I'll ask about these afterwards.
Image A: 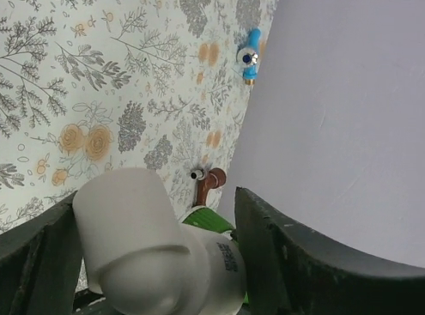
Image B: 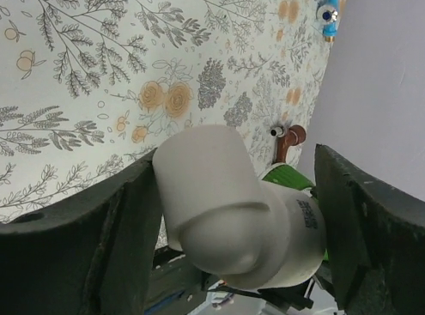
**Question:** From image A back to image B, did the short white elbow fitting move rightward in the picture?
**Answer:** Yes

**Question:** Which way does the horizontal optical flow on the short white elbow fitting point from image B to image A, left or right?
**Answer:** Left

